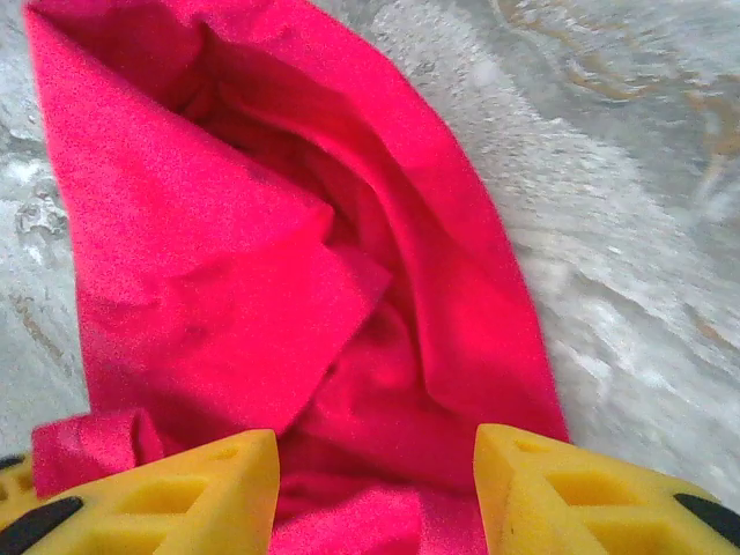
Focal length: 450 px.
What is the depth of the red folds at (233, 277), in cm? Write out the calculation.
Real size ≈ 18.3 cm
Edge pixels: (75, 277), (522, 277)
Size in pixels = 522 − 75 = 447 px
Distance = focal length × real size / size in pixels = 450 × 18.3 / 447 = 18.4 cm
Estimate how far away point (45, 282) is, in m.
0.309
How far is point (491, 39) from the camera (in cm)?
19.8
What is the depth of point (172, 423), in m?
0.203
